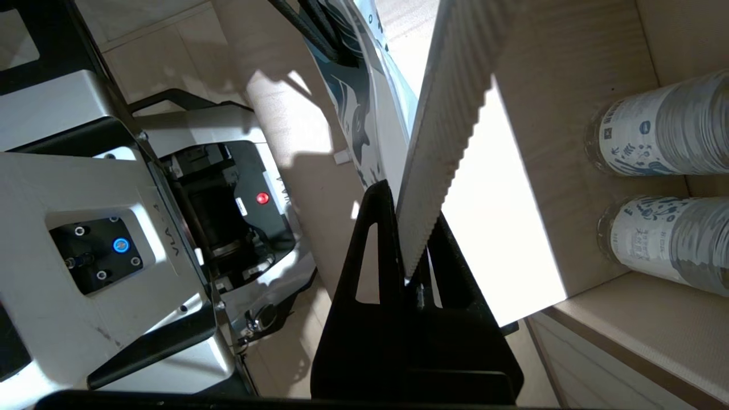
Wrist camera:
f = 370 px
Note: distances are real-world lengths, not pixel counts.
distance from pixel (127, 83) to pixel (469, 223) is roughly 42.6 inches
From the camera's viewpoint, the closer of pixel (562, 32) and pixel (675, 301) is pixel (675, 301).
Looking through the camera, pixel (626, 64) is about 13.2 inches away.
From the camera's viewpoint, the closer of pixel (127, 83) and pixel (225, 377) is pixel (225, 377).
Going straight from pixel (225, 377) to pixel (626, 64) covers 20.3 inches.
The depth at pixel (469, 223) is 13.1 inches.
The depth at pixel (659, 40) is 12.7 inches.
